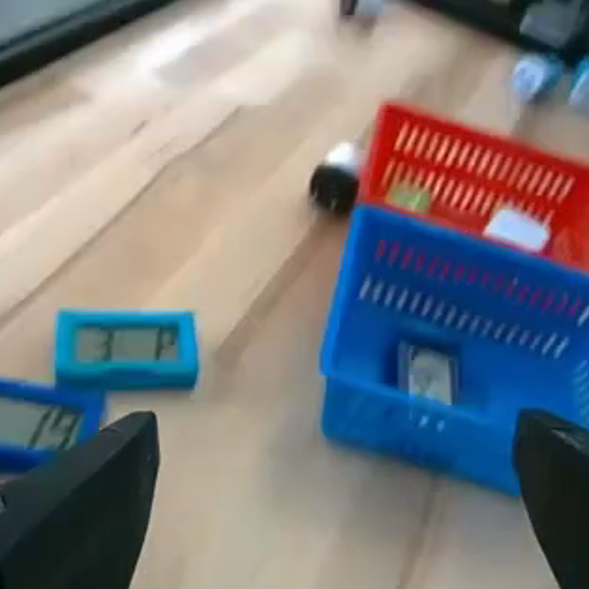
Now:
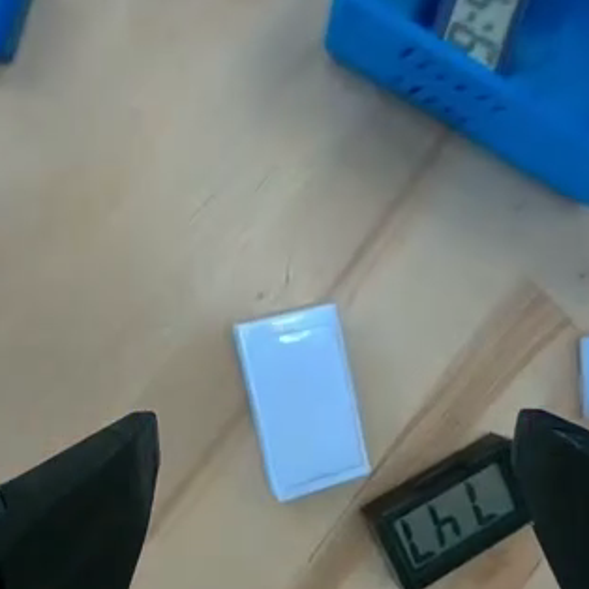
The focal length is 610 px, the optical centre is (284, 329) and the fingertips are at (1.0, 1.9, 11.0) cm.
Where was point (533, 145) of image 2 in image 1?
[506, 461]
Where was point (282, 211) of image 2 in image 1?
[321, 568]
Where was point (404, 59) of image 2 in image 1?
[389, 418]
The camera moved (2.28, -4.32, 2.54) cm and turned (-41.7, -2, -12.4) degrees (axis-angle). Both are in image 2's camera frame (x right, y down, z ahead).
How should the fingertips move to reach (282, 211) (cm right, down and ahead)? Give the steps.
In image 1: (321, 568)
Lens distortion: small
With the camera's turn undone = (321, 568) rotated by (41.7, 2, 12.4) degrees = (341, 112)
Parallax in y = 112 - 211 = -99 px
Pixels from centre = 112 - 329 = -217 px
Depth = (focal length · move down - pixels from centre · move ahead) / parallax = (610 · (-4.32) - (-217) · 2.54) / (-99) = (-2635.2 - (-551.18)) / (-99) = -2084.02 / (-99) = 21.1 cm
Right of the camera = (x - centre x) · depth / focal length = (282 - 284) · 21.1 / 610 = -0.1 cm
Down from the camera = (y - centre y) · depth / focal length = (211 - 329) · 21.1 / 610 = -4.1 cm
From the fingertips = (right, down, depth) - fingertips = (-0.1, -4.1, 21.1) - (1.0, 1.9, 11.0) = (-1.1, -6.0, 10.1) cm
Between the fingers? no
